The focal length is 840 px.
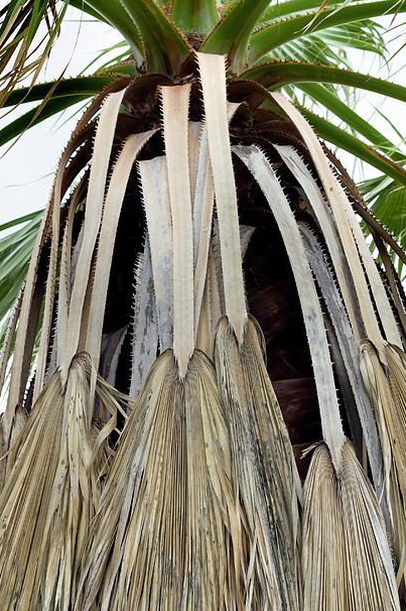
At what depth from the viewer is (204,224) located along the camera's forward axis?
5.28 ft

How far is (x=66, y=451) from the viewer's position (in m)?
1.39

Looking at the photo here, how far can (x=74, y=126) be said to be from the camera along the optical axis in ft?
6.35

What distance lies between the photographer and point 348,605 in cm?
119

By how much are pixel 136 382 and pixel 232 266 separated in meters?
0.30

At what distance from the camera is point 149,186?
1.71 m

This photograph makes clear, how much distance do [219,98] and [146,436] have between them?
2.33ft

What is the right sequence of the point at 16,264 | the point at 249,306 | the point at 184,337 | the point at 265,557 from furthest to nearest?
the point at 16,264 → the point at 249,306 → the point at 184,337 → the point at 265,557

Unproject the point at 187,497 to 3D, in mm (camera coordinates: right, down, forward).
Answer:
(-23, 289, 1254)

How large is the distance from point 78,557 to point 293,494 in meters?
0.35

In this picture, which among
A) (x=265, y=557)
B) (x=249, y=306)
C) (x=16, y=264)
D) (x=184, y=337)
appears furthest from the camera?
(x=16, y=264)

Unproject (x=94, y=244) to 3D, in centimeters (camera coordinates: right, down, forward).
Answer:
(-21, -12, 162)

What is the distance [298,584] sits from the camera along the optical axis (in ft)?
4.11

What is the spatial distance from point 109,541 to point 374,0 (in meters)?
1.65

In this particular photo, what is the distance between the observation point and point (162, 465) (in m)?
1.28

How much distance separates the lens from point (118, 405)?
1.50 meters

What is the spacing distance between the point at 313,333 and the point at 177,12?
971mm

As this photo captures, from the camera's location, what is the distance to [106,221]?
163 cm

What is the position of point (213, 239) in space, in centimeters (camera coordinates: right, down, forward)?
(2, -13, 172)

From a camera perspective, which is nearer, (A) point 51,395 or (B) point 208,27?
(A) point 51,395

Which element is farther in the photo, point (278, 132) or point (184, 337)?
point (278, 132)

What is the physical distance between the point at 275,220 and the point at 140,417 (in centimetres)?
59

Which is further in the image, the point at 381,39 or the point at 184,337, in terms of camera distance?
the point at 381,39
